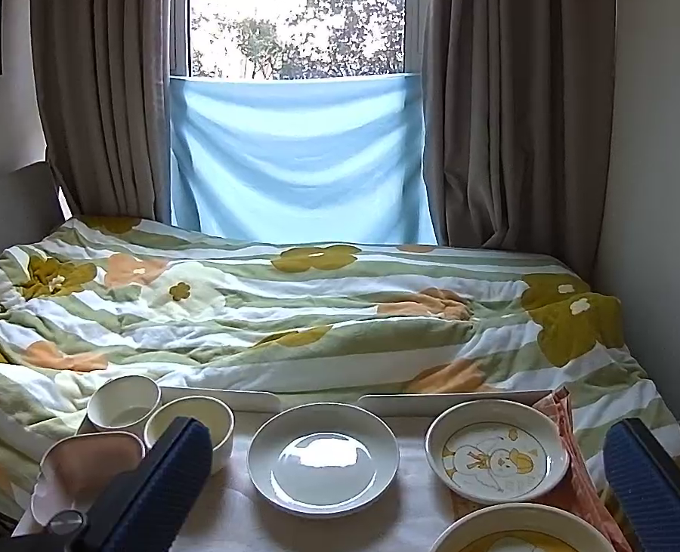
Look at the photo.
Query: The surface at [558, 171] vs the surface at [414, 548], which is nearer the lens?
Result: surface at [414, 548]
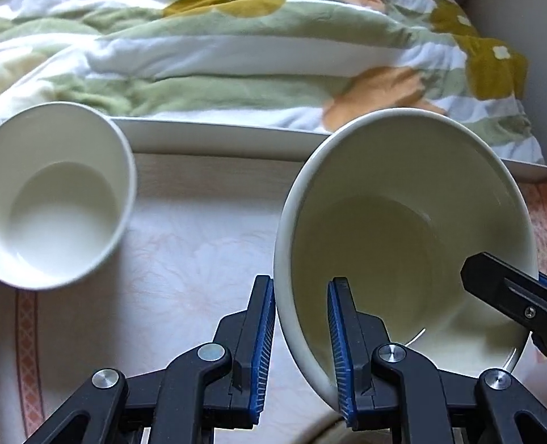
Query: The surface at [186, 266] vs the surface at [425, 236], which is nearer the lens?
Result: surface at [425, 236]
